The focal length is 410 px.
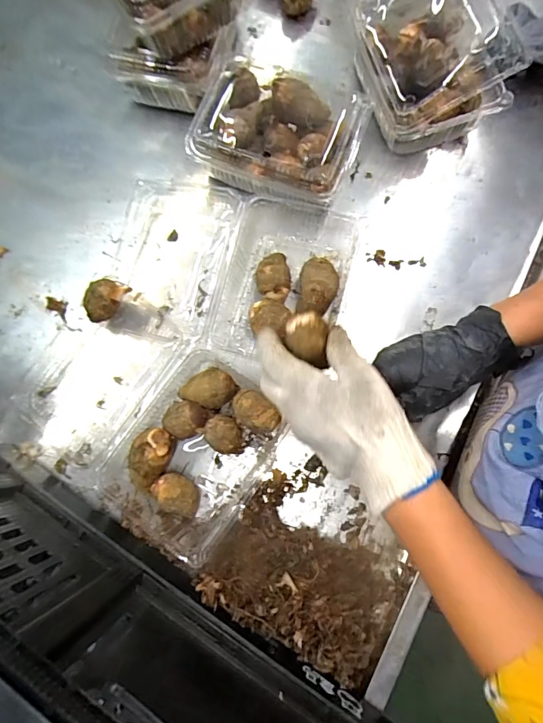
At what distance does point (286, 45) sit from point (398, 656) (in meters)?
0.709

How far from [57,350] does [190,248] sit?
0.188 meters

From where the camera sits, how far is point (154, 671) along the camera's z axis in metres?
0.271

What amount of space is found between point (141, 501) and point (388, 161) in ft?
1.571

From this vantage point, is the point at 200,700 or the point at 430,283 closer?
the point at 200,700

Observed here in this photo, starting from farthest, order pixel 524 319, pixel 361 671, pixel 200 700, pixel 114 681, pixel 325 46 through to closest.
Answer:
1. pixel 325 46
2. pixel 361 671
3. pixel 524 319
4. pixel 200 700
5. pixel 114 681

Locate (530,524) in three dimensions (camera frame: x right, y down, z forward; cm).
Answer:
(18.8, 11.9, 30.0)

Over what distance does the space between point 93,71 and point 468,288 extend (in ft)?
1.787

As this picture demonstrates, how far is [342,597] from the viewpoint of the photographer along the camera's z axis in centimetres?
38.2

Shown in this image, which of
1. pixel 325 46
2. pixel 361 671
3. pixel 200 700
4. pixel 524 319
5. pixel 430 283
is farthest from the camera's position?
pixel 325 46

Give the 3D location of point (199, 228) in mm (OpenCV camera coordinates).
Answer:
(-84, -155, 479)

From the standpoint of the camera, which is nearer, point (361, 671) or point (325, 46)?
point (361, 671)

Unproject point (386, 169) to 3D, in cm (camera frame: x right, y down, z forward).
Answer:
(13.9, -23.1, 49.6)

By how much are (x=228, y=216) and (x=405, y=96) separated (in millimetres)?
219

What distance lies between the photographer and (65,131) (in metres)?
0.511

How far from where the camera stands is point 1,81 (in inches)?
20.49

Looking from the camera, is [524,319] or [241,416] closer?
[524,319]

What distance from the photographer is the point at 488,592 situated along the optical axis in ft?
0.824

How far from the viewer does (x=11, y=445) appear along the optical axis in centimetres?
43.0

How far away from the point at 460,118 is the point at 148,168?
0.357 meters

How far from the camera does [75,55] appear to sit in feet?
1.767

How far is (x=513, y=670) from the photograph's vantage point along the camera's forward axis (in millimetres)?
234

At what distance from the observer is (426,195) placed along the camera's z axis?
491 millimetres
